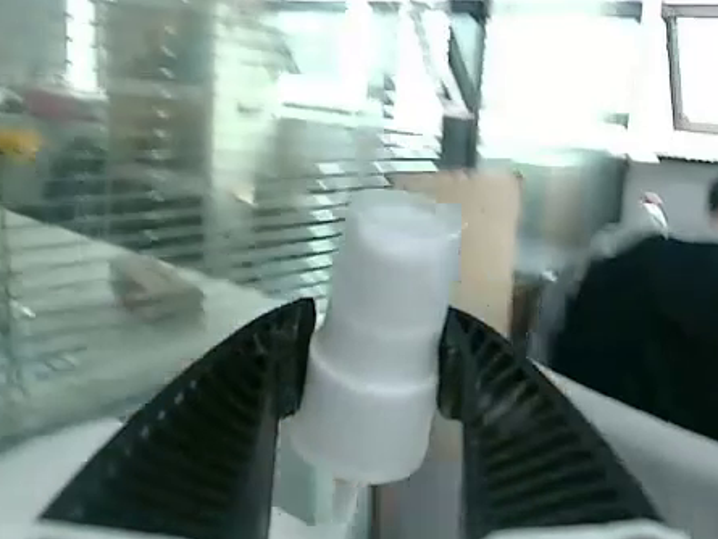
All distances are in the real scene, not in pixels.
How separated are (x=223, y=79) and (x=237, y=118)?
0.049m

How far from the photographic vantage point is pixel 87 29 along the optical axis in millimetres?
718

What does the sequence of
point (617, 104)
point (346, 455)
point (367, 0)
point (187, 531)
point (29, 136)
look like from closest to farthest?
point (187, 531) → point (346, 455) → point (29, 136) → point (367, 0) → point (617, 104)

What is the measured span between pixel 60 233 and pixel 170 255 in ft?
0.424

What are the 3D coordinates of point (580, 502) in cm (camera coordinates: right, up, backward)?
(2.6, -2.8, -8.7)

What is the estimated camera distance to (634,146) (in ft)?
5.803

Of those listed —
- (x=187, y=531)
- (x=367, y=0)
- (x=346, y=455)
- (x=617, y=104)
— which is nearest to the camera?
(x=187, y=531)

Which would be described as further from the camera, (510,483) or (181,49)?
(181,49)

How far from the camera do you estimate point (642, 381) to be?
71.6 centimetres

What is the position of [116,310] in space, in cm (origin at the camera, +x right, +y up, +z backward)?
(-26.2, -4.4, -81.4)

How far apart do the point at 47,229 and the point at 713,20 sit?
1.717 meters

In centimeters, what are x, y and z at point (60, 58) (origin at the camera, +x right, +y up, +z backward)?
(-28.3, 20.1, -70.3)

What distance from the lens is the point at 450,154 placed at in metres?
1.192

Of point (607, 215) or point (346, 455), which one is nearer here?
point (346, 455)

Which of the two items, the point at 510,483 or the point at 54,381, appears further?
the point at 54,381

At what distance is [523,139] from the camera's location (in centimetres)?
134.0

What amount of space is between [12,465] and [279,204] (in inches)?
16.29

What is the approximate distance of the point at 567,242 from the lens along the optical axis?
5.052ft

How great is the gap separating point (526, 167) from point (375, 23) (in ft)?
1.599

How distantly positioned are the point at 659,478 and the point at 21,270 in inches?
23.42

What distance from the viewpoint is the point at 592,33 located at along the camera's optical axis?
148.9 centimetres

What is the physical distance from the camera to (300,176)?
963 millimetres

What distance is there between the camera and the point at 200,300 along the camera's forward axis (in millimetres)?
889
